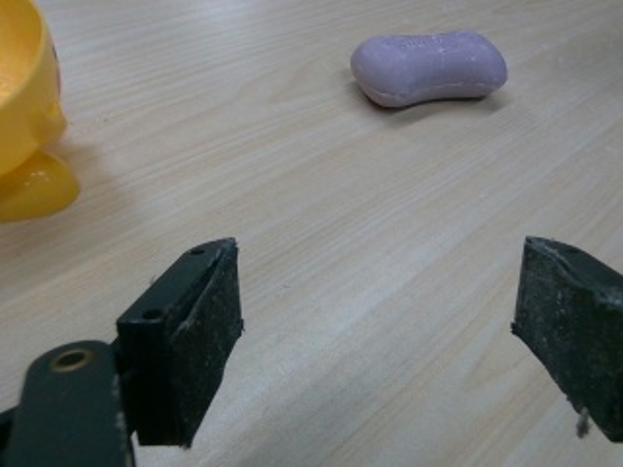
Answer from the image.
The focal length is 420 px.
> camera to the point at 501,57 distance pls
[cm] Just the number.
24.4
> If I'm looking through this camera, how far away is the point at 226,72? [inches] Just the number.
10.4
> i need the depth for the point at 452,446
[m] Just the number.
0.125
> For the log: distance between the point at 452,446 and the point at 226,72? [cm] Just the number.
23.4
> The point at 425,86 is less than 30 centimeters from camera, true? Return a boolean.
true
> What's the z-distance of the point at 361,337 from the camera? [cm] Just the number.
14.9
